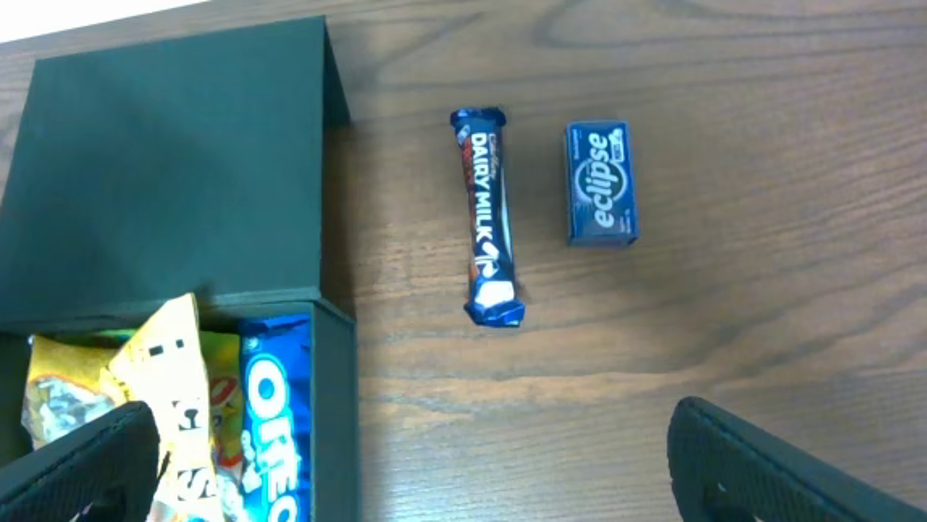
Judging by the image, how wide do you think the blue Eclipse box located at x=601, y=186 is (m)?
0.038 metres
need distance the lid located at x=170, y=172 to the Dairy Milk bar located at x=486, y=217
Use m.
0.186 metres
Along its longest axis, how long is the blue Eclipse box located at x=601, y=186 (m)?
0.079 metres
